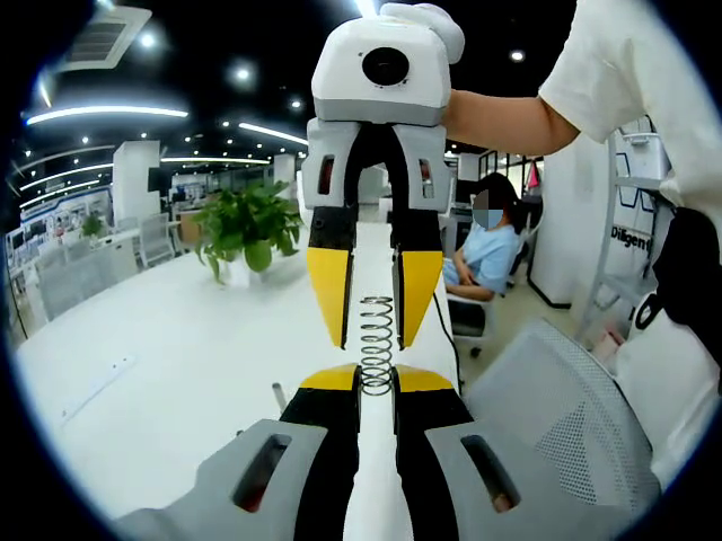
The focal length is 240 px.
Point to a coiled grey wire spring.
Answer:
(377, 328)

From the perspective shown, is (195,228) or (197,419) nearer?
(197,419)

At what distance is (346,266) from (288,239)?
2.021ft

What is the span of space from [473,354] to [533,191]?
213.8 cm

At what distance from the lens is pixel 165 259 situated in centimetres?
212.5

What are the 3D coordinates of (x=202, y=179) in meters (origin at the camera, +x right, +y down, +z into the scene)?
(-4.506, -2.251, 4.946)

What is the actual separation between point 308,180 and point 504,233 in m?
0.999

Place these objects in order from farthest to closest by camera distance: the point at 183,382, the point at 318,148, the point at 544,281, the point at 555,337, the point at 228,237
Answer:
the point at 544,281, the point at 228,237, the point at 183,382, the point at 555,337, the point at 318,148

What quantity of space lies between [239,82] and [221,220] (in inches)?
154.09

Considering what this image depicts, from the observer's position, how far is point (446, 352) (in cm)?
40.1

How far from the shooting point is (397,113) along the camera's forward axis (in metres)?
0.115

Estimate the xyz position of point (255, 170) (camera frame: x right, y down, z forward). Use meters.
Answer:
(-3.114, -2.515, 5.577)

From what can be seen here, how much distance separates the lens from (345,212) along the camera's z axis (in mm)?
116

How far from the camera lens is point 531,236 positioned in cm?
262.0

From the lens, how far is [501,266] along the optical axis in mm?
906

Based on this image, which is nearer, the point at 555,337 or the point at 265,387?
the point at 555,337

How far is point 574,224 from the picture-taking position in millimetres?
1739

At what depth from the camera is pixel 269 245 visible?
0.595 meters
